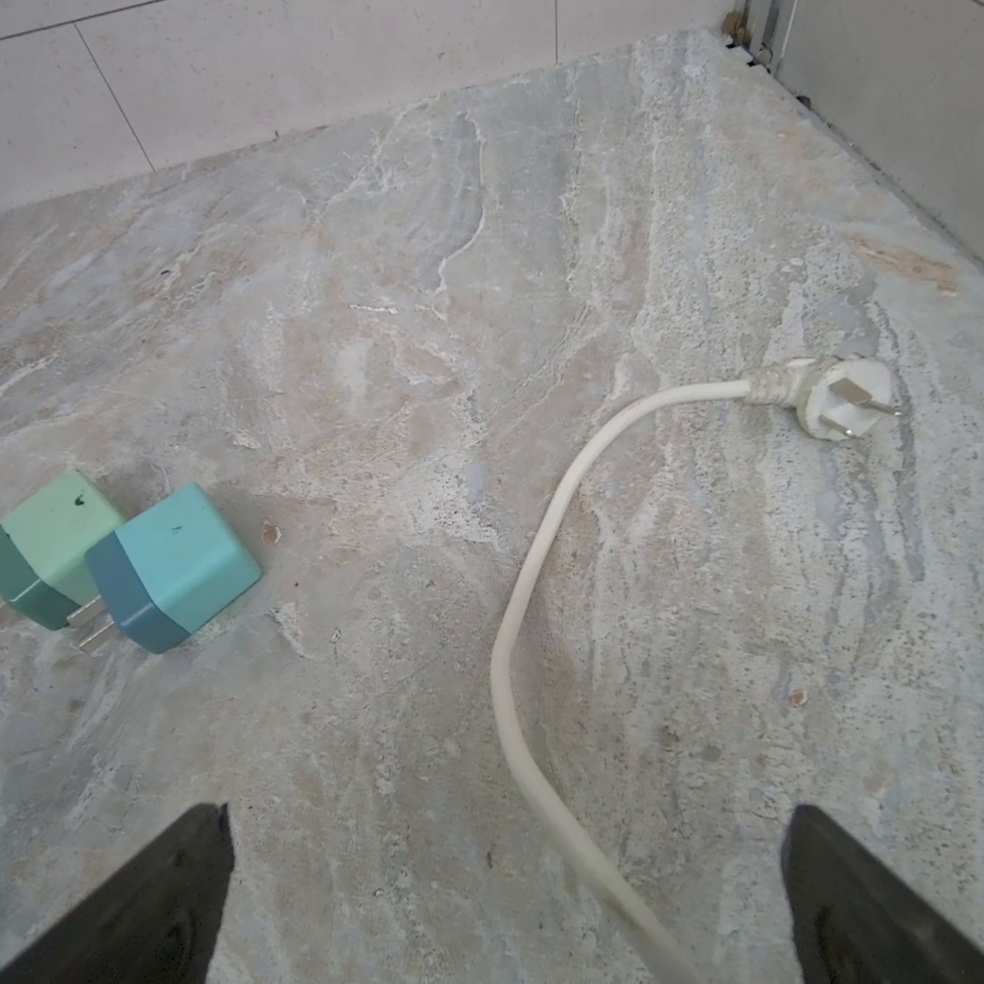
Q1. If a gripper meant to grasp the leftmost of the loose mint plug at pixel 52,537 or the flat white wall plug at pixel 833,398 in the image slipped onto the other one, which did it end up grasping?
A1. the flat white wall plug

Q2. From the camera's view, which side of the gripper is the loose mint plug at pixel 52,537 on, right or left?
A2. left

Q3. Counting sideways only, which of the loose blue plug at pixel 180,558 or the flat white wall plug at pixel 833,398 sits farther from the right side of the frame?
A3. the loose blue plug

Q4. If the gripper needs to retreat from the loose blue plug at pixel 180,558, does it go left or right from the camera's viewpoint?
A4. right

